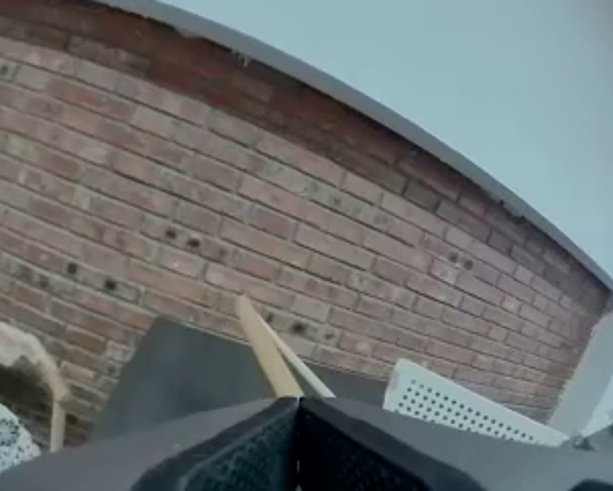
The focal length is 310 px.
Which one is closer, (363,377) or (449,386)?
(449,386)

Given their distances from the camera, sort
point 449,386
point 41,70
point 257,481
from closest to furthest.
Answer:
point 257,481
point 449,386
point 41,70

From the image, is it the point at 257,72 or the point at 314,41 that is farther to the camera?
the point at 257,72

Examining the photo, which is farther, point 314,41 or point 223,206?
point 223,206

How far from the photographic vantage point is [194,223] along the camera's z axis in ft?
2.371

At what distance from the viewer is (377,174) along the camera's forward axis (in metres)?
0.814

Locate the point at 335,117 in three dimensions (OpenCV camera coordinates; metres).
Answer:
(0.075, -0.333, 0.760)

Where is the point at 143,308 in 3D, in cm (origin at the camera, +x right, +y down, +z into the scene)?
(-41.8, 16.3, 72.4)

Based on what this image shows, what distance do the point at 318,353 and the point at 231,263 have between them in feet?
1.191

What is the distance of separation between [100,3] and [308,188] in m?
0.735

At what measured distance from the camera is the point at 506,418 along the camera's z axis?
1.445 ft

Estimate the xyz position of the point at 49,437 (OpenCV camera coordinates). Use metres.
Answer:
(-0.816, 0.617, 0.706)

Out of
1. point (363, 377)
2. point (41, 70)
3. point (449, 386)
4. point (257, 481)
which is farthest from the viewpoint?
point (363, 377)

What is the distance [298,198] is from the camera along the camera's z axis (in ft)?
2.538

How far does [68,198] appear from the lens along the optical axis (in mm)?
637

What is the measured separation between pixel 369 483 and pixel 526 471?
0.039 metres

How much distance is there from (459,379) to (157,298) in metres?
1.048

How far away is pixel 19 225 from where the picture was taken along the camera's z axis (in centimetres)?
61.1

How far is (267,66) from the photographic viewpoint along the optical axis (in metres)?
0.698

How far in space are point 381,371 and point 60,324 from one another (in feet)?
3.126

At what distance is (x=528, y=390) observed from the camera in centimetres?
114.5

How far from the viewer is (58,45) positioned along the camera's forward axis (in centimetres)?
56.1

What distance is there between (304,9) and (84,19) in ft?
1.834
